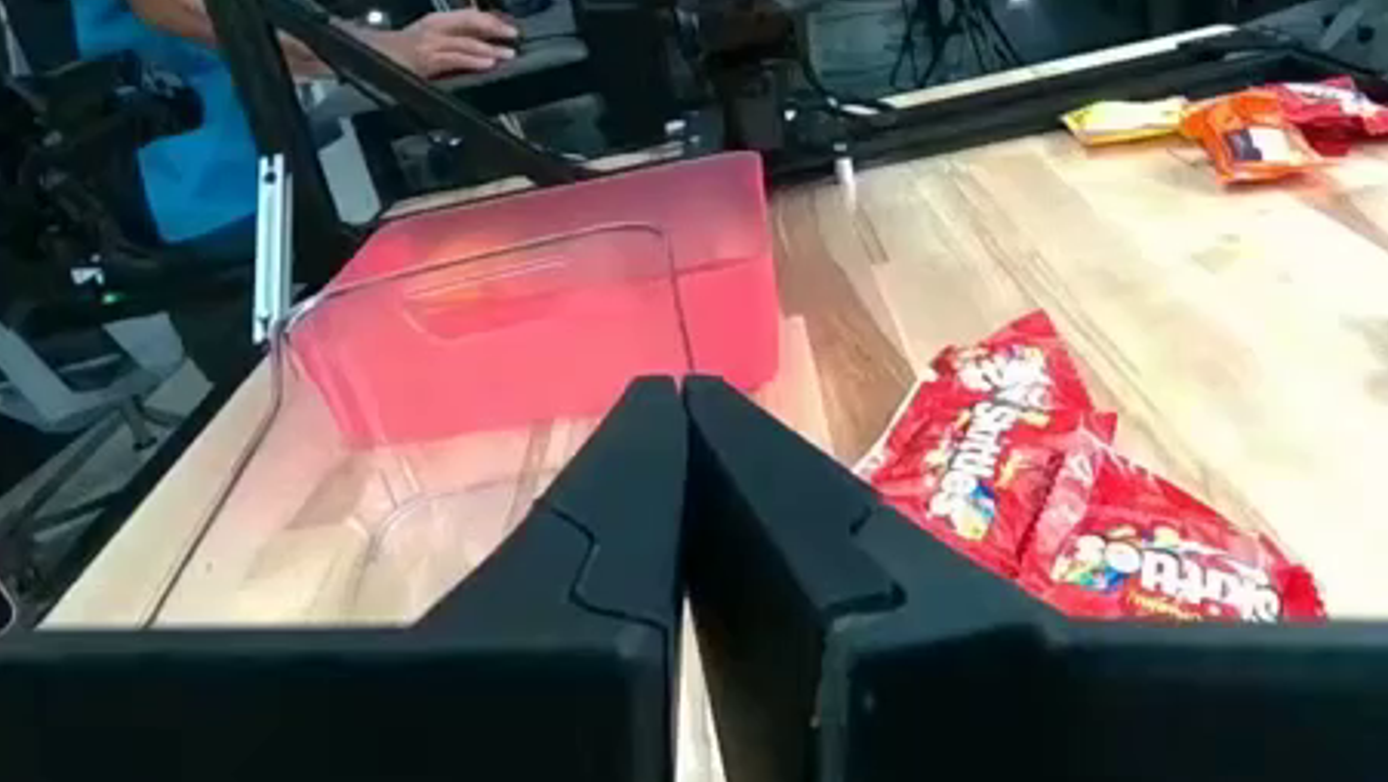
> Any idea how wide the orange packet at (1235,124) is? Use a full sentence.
The real width of the orange packet at (1235,124) is roughly 5.0 cm.
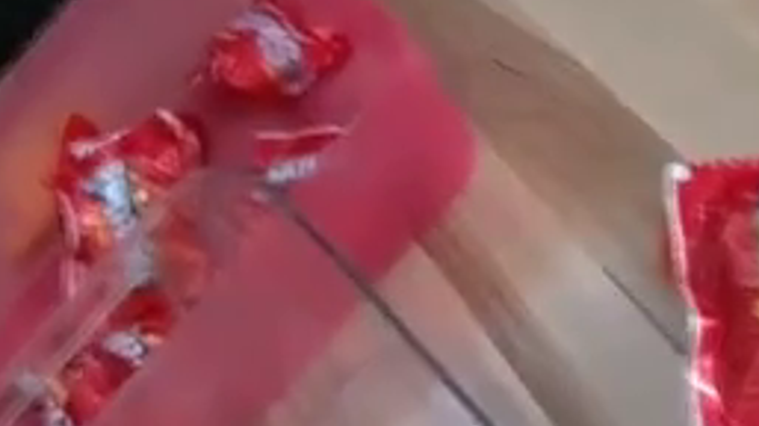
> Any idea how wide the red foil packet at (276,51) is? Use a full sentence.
The real width of the red foil packet at (276,51) is roughly 4.7 cm.
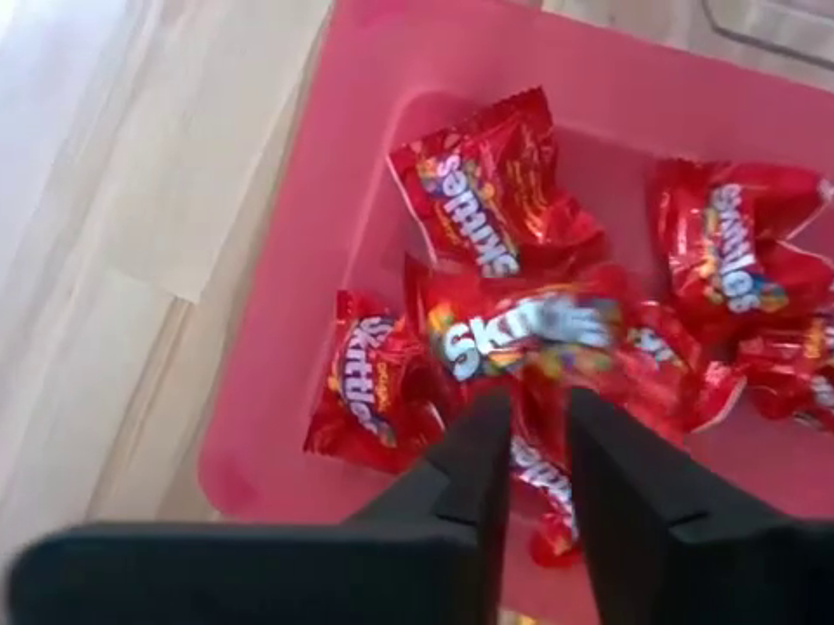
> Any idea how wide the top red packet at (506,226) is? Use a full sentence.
The real width of the top red packet at (506,226) is roughly 5.7 cm.
